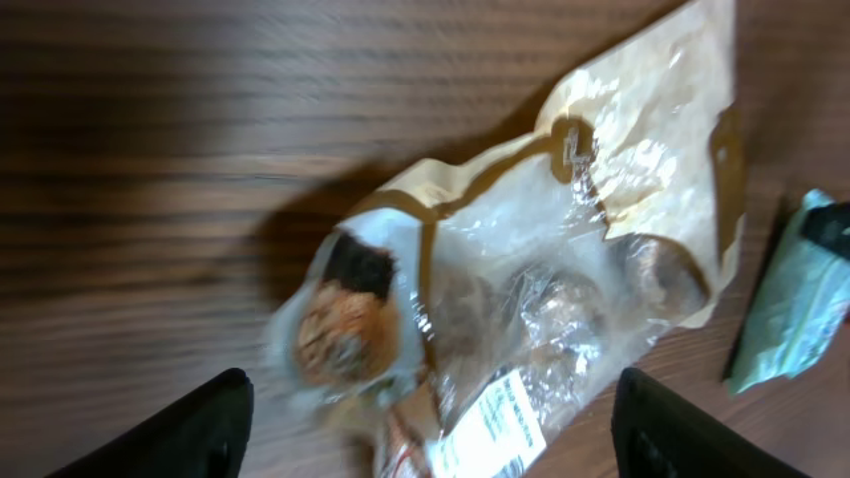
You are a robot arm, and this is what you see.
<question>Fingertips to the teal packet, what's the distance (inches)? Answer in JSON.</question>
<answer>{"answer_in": 10.7}</answer>
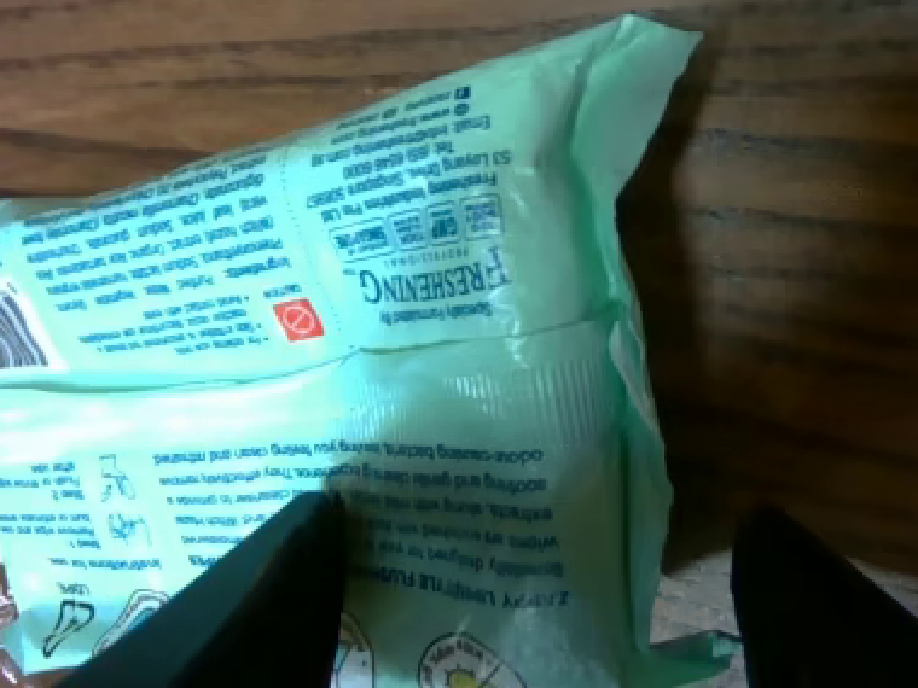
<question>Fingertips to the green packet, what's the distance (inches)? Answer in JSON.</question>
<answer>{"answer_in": 1.5}</answer>
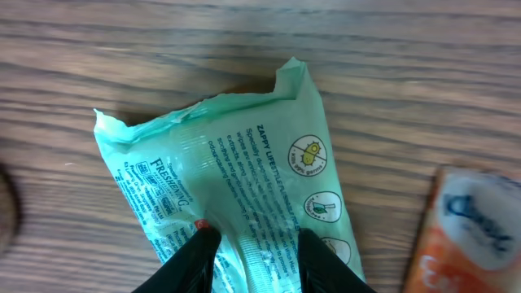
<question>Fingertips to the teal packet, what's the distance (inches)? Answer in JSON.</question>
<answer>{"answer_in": 1.2}</answer>
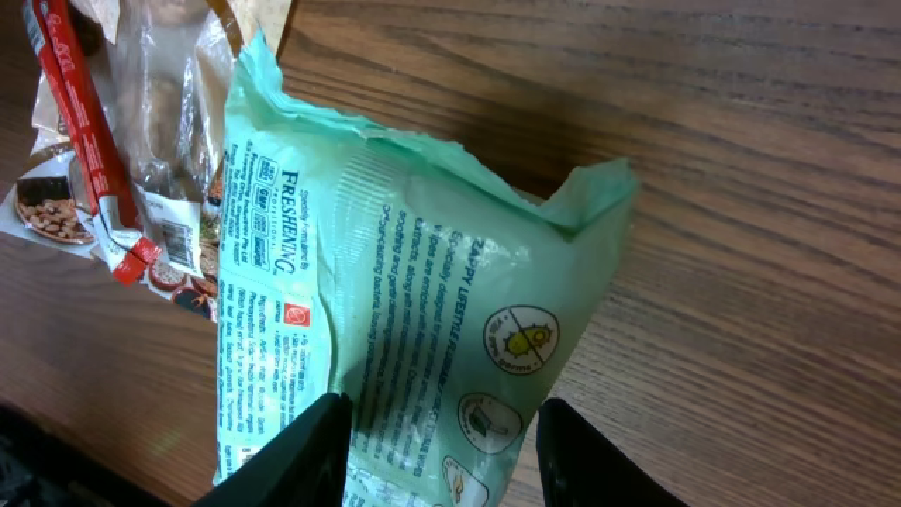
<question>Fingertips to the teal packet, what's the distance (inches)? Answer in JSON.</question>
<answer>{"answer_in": 1.3}</answer>
